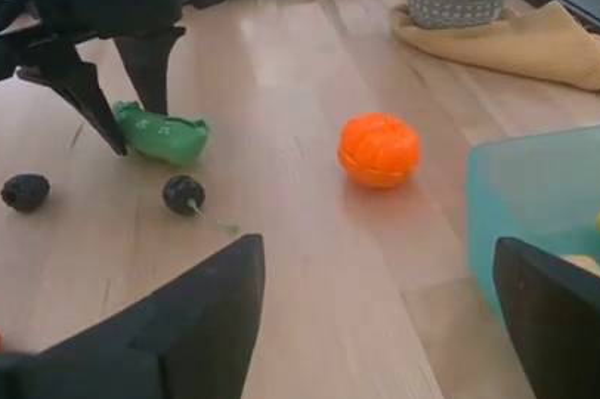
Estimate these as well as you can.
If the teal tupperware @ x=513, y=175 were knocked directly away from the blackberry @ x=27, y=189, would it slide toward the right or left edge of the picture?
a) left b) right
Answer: b
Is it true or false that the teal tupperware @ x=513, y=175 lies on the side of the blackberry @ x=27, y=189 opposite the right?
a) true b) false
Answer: b
